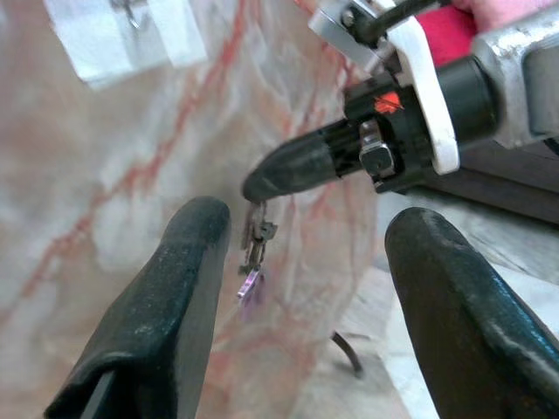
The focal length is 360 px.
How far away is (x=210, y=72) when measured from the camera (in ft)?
0.851

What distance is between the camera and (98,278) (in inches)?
8.72

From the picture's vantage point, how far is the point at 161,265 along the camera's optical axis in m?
0.068

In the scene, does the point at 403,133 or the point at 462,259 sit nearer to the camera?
the point at 462,259

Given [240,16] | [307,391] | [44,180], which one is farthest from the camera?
[307,391]

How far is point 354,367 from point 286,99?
75.5cm

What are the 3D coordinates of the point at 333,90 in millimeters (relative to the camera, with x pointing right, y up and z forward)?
(67, 144, 438)

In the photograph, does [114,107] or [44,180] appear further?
[114,107]

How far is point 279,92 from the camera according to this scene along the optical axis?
34.0 centimetres

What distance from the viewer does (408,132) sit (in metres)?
0.171

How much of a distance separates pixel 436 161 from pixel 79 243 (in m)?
0.201

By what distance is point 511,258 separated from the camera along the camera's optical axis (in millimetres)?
1058

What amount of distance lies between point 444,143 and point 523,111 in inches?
1.52

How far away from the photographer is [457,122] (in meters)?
0.169

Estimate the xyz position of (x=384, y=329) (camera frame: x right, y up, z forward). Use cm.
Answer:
(28.2, -33.1, 93.9)

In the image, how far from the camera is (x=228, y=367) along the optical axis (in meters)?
0.387

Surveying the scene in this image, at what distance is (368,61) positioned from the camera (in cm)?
16.7

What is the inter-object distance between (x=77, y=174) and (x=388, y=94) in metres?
0.171

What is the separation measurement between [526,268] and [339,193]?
827 millimetres

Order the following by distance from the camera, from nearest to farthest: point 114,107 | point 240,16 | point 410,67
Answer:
point 410,67 < point 114,107 < point 240,16

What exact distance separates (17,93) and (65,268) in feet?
0.316

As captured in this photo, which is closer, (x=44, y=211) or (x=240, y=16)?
(x=44, y=211)

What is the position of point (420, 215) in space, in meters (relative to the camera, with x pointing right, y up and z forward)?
(0.038, -0.002, 0.095)
